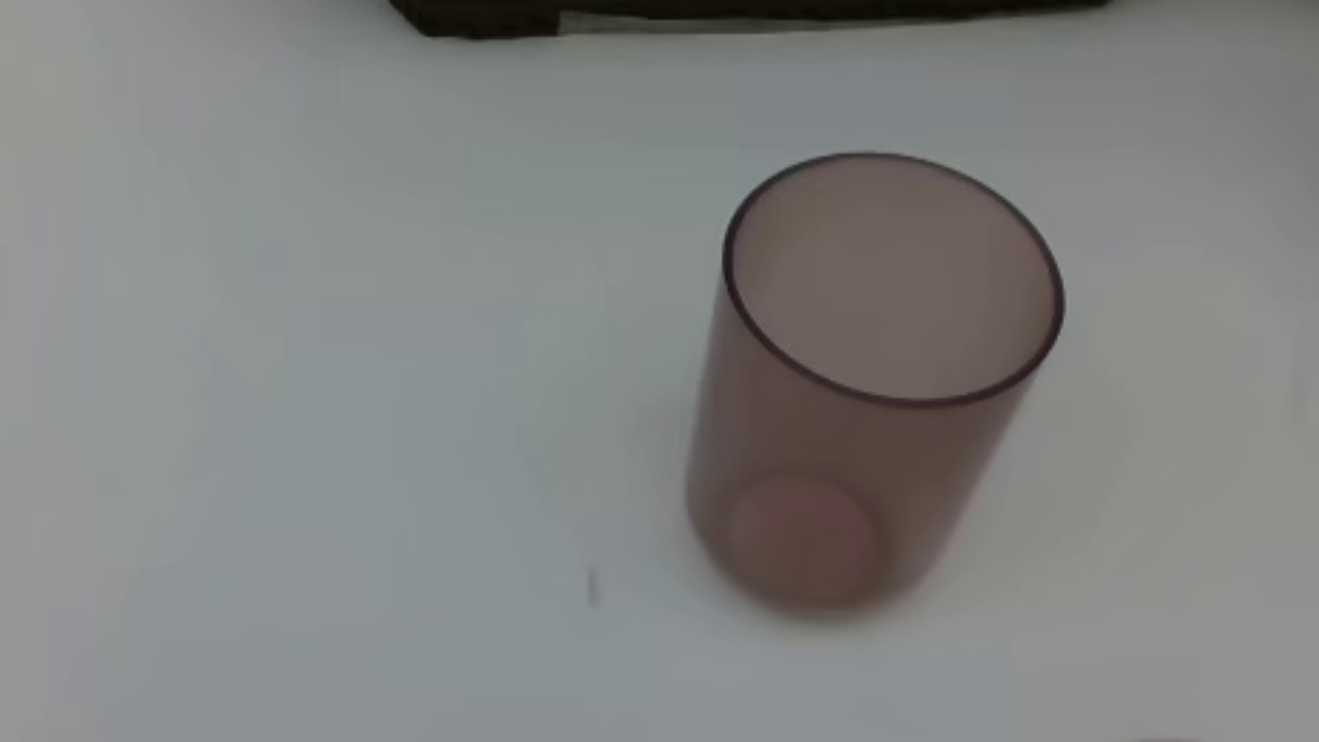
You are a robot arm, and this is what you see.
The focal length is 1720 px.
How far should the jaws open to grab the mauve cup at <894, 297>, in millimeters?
62 millimeters
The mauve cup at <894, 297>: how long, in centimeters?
10.4 centimeters
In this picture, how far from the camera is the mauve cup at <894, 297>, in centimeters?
38.8 centimeters
